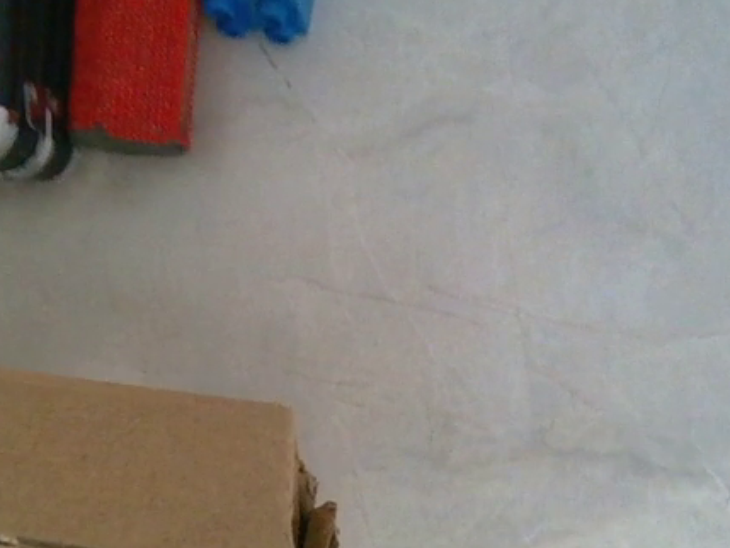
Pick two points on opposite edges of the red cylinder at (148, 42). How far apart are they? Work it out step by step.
Physical size ≈ 3.7 cm
Edge pixels: (74, 37), (198, 46)
Size in the image = √((198 - 74)² + (46 - 37)²) = 124 px
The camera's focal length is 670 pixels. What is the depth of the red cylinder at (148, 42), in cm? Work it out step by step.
Distance from the camera = focal length · physical size / size in the image = 670 · 3.7 / 124 = 20.0 cm
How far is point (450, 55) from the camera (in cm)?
21.2
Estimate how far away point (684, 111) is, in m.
0.202
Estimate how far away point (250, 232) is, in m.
0.229
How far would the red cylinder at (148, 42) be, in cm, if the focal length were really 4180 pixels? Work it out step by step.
Distance from the camera = focal length · physical size / size in the image = 4180 · 3.7 / 124 = 124.7 cm
